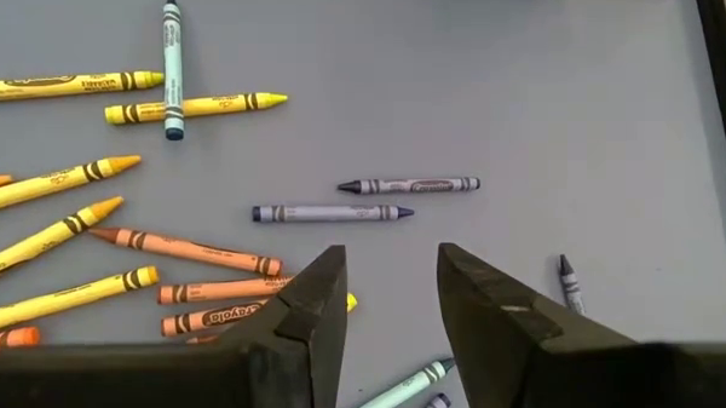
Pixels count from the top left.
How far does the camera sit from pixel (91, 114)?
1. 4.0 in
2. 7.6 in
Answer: 2.
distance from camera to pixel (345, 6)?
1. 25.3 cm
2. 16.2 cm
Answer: 1.
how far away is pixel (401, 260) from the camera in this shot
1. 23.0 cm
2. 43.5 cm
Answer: 1.
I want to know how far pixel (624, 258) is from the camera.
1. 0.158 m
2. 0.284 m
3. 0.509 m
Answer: 2.
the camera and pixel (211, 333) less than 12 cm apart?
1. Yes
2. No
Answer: 2.
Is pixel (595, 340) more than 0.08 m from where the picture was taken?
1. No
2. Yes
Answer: 1.
